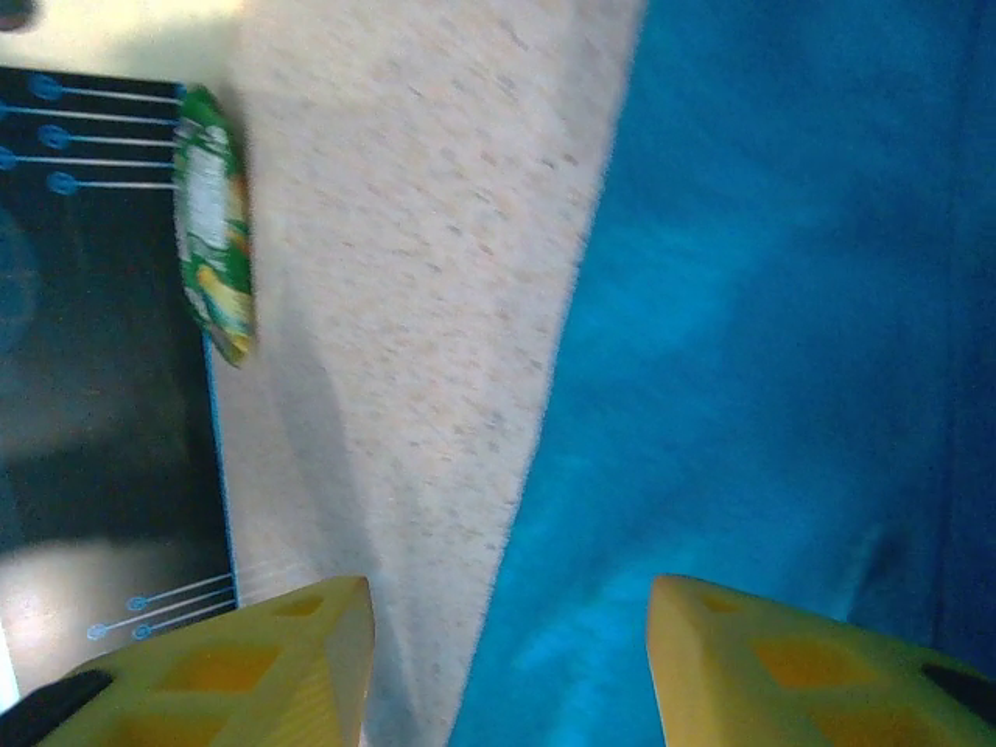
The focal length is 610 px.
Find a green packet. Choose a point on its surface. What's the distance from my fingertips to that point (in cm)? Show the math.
Where the fingertips would meet: pixel (509, 606), depth ≈ 9.3 cm
Green packet: pixel (213, 249), depth ≈ 39.5 cm
Forward = object depth - fingertip depth = 39.5 - 9.3 = 30.2 cm
Right of the fingertips ≈ -18.8 cm
Down from the fingertips ≈ -11.9 cm
Total distance = sqrt(forward^2 + right^2 + down^2) = sqrt(30.2^2 + (-18.8)^2 + (-11.9)^2) = 37.5 cm
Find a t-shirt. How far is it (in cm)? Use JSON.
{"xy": [778, 389], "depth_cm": 12.2}
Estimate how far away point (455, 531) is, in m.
0.25
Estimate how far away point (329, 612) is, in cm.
7.7
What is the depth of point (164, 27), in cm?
34.2
